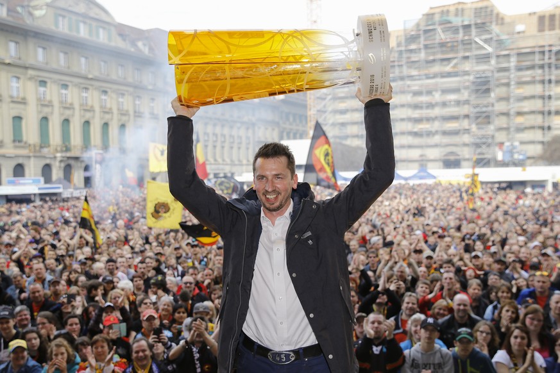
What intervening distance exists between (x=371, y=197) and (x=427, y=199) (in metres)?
24.8

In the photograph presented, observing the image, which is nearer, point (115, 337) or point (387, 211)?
point (115, 337)

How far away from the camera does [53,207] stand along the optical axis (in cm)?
2434

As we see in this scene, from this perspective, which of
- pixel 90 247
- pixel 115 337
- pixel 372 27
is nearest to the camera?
pixel 372 27

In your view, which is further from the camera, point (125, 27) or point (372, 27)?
point (125, 27)

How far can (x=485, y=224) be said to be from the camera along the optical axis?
53.3ft

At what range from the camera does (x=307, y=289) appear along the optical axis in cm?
258

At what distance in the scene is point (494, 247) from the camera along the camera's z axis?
35.4ft

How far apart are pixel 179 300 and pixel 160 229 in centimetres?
981

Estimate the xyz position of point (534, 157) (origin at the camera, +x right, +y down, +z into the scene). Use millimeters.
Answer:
(25580, -2867, 57062)

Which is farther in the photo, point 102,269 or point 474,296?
point 102,269

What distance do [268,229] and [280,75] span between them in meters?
0.73

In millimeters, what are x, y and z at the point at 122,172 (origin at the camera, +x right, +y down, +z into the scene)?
(-12491, -1092, 44969)

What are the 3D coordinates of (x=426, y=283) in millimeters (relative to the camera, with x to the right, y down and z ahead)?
(1907, 1267, 7406)

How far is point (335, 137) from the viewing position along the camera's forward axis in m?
63.1

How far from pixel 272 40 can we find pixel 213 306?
15.2 feet

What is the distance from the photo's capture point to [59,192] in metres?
30.4

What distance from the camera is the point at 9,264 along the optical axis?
9953 mm

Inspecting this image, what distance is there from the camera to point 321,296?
2.59m

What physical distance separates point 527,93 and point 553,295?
5658 cm

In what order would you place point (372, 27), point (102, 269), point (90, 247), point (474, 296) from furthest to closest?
point (90, 247) > point (102, 269) > point (474, 296) > point (372, 27)

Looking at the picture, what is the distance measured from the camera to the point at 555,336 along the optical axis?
5648 mm

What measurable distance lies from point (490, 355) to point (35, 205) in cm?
2273
